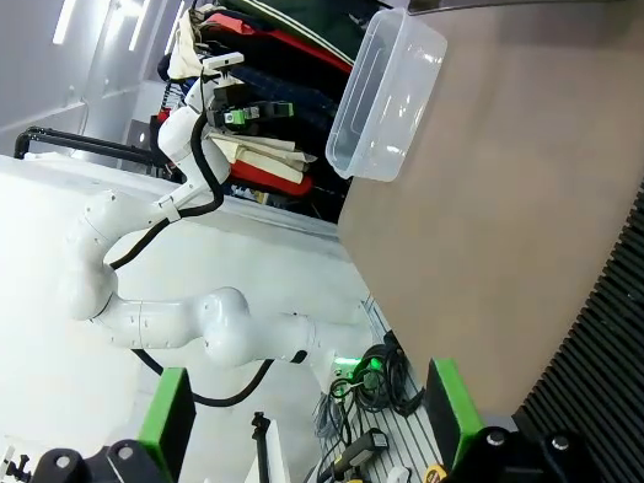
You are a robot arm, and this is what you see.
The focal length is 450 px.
the box seen at [388, 96] distance from the spot at [55, 193] = 1671 millimeters
estimated depth of the box seen at [388, 96] = 723 millimeters
estimated 3D distance, the rack seen at [632, 348] to the spot at [71, 339] = 2392 millimeters
camera proximity the rack seen at [632, 348] vs the spot at [503, 155] = The rack seen at [632, 348]
the spot at [575, 322] camera distance = 343 millimeters
depth at the spot at [71, 339] = 2041 millimeters
depth at the spot at [0, 366] = 2024 millimeters
farther object (the spot at [102, 479] | the spot at [55, 193]) = The spot at [55, 193]
